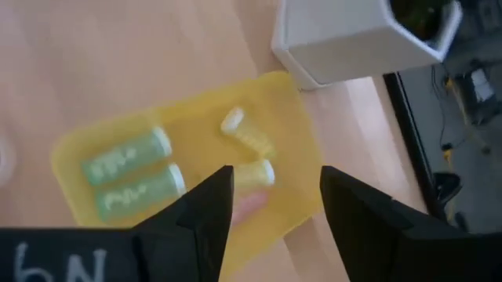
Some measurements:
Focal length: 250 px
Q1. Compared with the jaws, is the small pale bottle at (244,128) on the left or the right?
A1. left

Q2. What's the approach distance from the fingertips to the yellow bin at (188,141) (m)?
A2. 0.135 metres

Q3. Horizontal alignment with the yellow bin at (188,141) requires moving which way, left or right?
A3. left

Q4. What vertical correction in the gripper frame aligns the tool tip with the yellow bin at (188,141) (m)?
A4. down 0.031 metres

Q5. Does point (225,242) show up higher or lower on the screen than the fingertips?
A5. lower

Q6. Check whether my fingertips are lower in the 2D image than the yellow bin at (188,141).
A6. yes

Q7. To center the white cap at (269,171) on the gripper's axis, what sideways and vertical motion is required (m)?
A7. right 0.011 metres; down 0.070 metres

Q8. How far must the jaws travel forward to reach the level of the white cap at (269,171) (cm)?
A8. 14.4 centimetres

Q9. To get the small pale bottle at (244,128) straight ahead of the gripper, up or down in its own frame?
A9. down

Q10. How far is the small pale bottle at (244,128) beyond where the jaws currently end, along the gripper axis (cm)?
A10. 17.2 centimetres

